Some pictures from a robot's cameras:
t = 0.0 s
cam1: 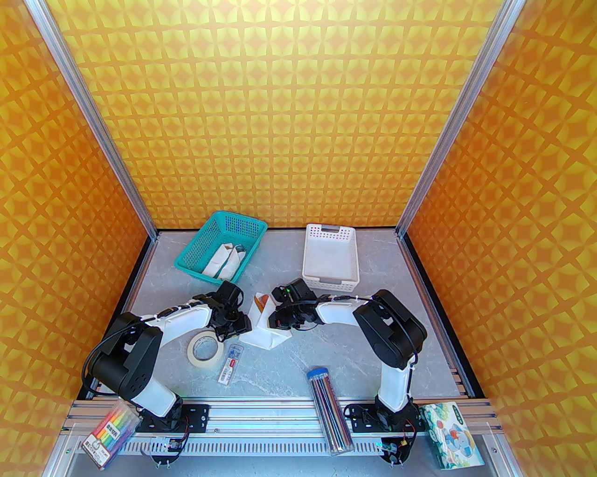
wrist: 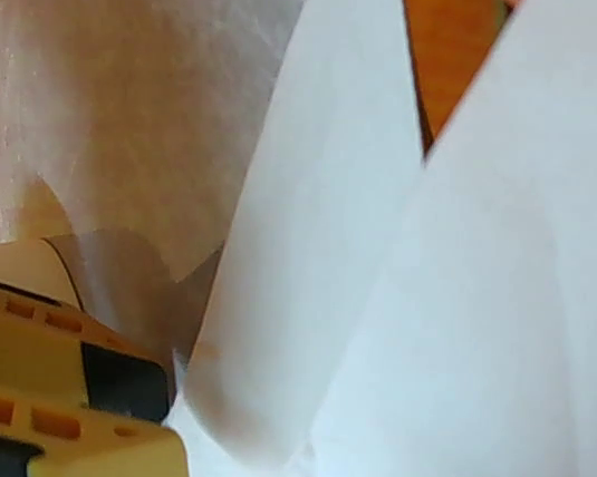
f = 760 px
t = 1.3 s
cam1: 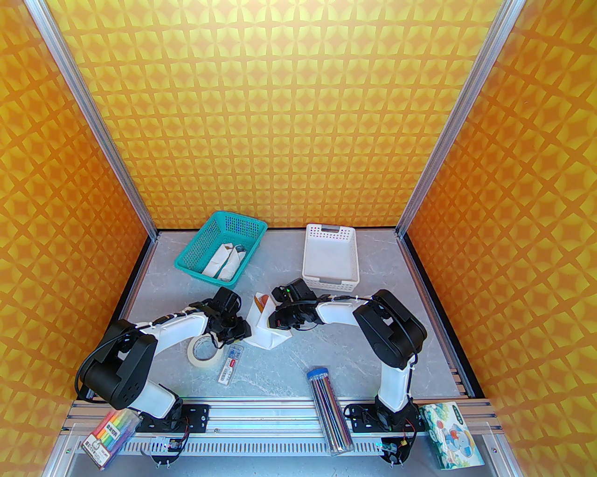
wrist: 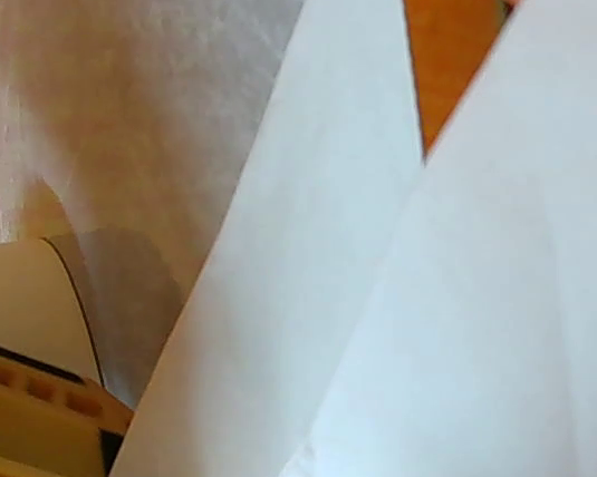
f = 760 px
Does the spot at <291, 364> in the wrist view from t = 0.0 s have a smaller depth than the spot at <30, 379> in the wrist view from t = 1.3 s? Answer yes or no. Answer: yes
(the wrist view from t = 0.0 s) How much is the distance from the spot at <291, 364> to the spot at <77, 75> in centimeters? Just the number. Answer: 13.5
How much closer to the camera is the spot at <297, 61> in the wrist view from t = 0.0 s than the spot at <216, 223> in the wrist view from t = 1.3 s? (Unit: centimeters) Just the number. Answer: 2.8
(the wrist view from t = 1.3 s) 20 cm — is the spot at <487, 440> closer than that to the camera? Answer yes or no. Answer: yes
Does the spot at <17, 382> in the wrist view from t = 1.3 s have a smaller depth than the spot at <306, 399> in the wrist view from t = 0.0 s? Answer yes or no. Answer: no
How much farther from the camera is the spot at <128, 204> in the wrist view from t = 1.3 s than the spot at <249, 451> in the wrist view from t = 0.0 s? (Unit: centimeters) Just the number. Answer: 4.1
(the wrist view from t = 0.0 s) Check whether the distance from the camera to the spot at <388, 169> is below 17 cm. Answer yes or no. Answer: yes
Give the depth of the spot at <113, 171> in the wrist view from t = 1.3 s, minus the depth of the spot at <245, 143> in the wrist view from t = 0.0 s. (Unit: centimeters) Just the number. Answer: 6.1
